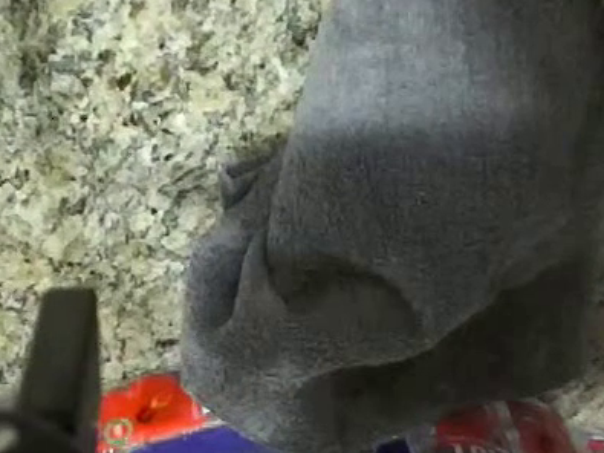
Please tell me the depth of the point at (199, 80) as seen from the camera.
(a) 53.9 cm (b) 33.4 cm (c) 87.2 cm
(a)
what is the distance from camera to the point at (227, 449) minus the distance to the grey towel at (451, 143)
(a) 24.8 cm (b) 13.7 cm (c) 7.6 cm
(b)
Quick one: depth of the point at (436, 311)?
(a) 34.0 cm (b) 53.5 cm
(b)
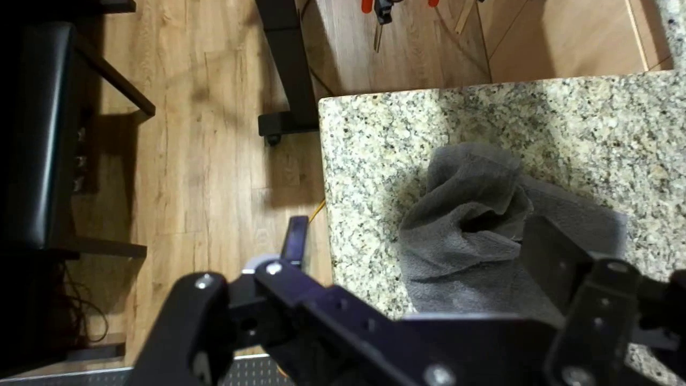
Please tell me the depth of the grey towel at (455, 251) as seen from the camera.
(a) 86.3 cm (b) 45.9 cm
(b)
what is the distance from camera to the point at (423, 37) minus the distance to the point at (506, 141)
(a) 96.6 cm (b) 63.5 cm
(a)
Quick one: depth of the speckled stone counter at (369, 161)?
(a) 36.5 cm (b) 55.8 cm
(b)
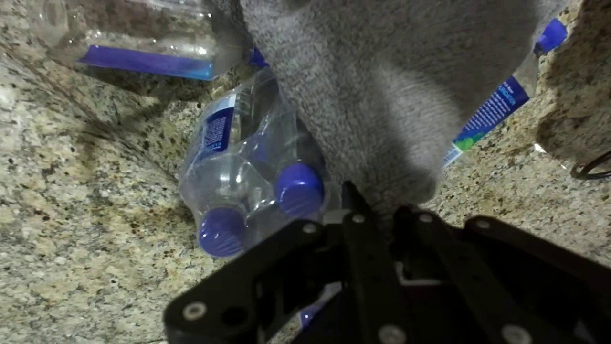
Please tell me the depth of the point at (429, 216) as seen from the camera.
(a) 23.2 cm (b) 40.8 cm (c) 71.9 cm (d) 13.2 cm
(d)
what is the distance from camera to the point at (461, 150) minus the distance to the point at (322, 197)
(a) 12.9 cm (b) 9.1 cm
(a)
Quick one: depth of the grey towel at (382, 86)?
(a) 29.3 cm (b) 14.5 cm (c) 59.5 cm (d) 120.7 cm
(b)
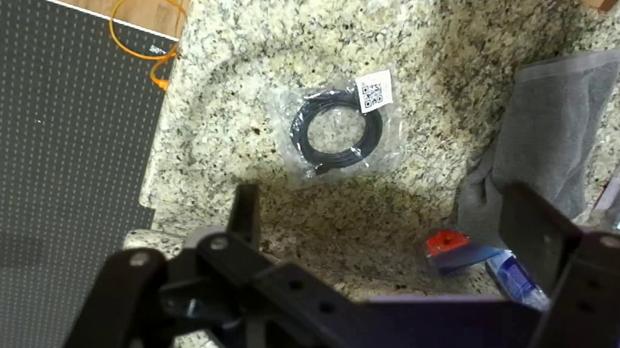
Please tell me the depth of the speckled stone desk at (273, 10) as seen from the camera.
(a) 55.7 cm (b) 101.7 cm
(a)
what is the distance from camera to the grey towel at (544, 138) minus the distance to the point at (238, 279)
(a) 78.0 cm (b) 54.8 cm (c) 158.0 cm (d) 111.0 cm
(b)
Quick one: depth of the point at (609, 113)?
(a) 71.4 cm (b) 688.1 cm (c) 152.0 cm (d) 323.4 cm
(a)
